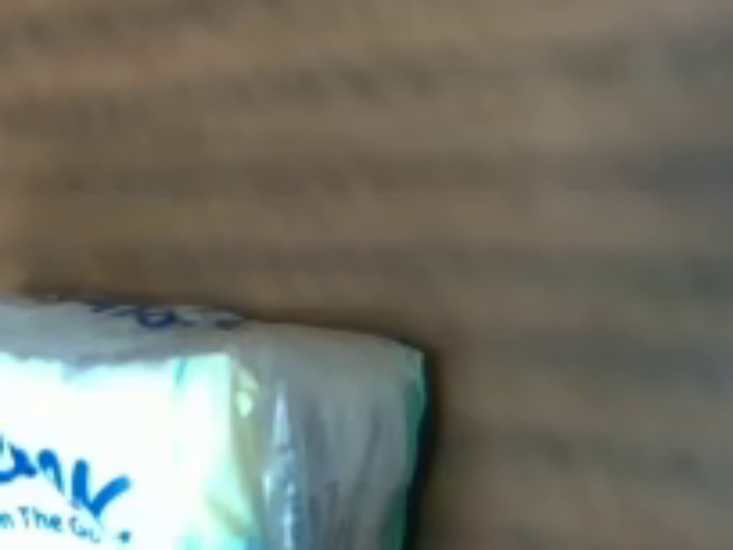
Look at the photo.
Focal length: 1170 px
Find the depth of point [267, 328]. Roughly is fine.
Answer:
Estimated at 99 millimetres.
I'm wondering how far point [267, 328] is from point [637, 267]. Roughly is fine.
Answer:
The distance is about 31 millimetres.
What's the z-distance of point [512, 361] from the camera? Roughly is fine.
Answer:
I'd say 95 millimetres.
